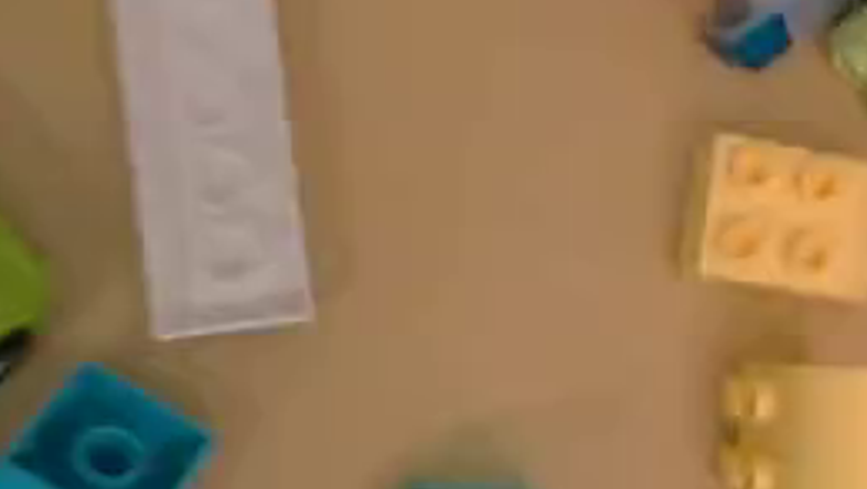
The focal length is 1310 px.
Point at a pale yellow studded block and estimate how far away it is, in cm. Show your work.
Pixel: (781, 219)
Edge pixels: (774, 285), (800, 147)
Size in the image = √((800 - 774)² + (285 - 147)²) = 140 px
True size ≈ 3.2 cm
Distance = focal length × true size / size in the image = 1310 × 3.2 / 140 = 29.9 cm
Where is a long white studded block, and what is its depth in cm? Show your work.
Pixel: (222, 246)
Edge pixels: (124, 112), (283, 92)
Size in the image = √((283 - 124)² + (112 - 92)²) = 160 px
True size ≈ 3.3 cm
Distance = focal length × true size / size in the image = 1310 × 3.3 / 160 = 27.0 cm
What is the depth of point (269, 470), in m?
0.28
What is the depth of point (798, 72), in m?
0.32
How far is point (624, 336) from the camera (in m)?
0.30
